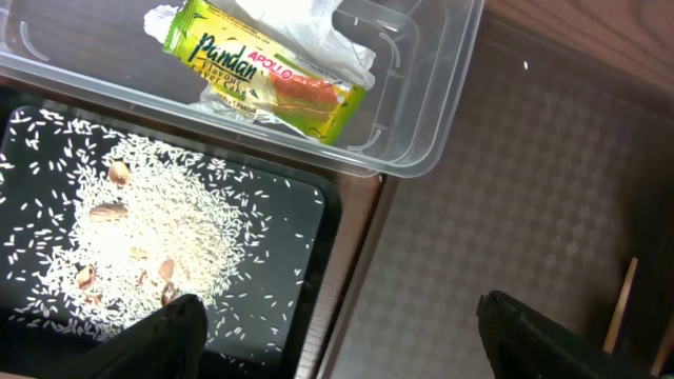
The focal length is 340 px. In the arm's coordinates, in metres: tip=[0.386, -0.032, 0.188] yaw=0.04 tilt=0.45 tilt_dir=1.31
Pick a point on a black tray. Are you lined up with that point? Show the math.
Black tray: at (305, 216)
Spot straight below the gripper: (305, 224)
Error right in the picture ≈ 0.000 m
Error up in the picture ≈ 0.007 m
Picture right, in the arm's axes = (cos(yaw), sin(yaw)) = (cos(0.04), sin(0.04)) = (0.999, 0.040)
Picture up, in the arm's axes = (-sin(yaw), cos(yaw)) = (-0.040, 0.999)
Move = error right × picture right + error up × picture up = 0.000 × (0.999, 0.040) + 0.007 × (-0.040, 0.999) = (0.000, 0.007) m
New position = tip + move = (0.386, -0.032) + (0.000, 0.007) = (0.386, -0.025) m
Distance to move = √(0.000² + 0.007²) = 0.007 m
Lined up (within 0.02 m)? 0.007 < 0.02, so yes
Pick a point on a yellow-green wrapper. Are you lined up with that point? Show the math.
Yellow-green wrapper: at (263, 79)
Spot straight below the gripper: (305, 224)
Error right in the picture ≈ -0.033 m
Error up in the picture ≈ 0.109 m
Picture right, in the arm's axes = (cos(yaw), sin(yaw)) = (cos(0.04), sin(0.04)) = (0.999, 0.040)
Picture up, in the arm's axes = (-sin(yaw), cos(yaw)) = (-0.040, 0.999)
Move = error right × picture right + error up × picture up = -0.033 × (0.999, 0.040) + 0.109 × (-0.040, 0.999) = (-0.037, 0.108) m
New position = tip + move = (0.386, -0.032) + (-0.037, 0.108) = (0.349, 0.076) m
Distance to move = √((-0.037)² + 0.108²) = 0.114 m
Lined up (within 0.02 m)? 0.114 ≥ 0.02, so no
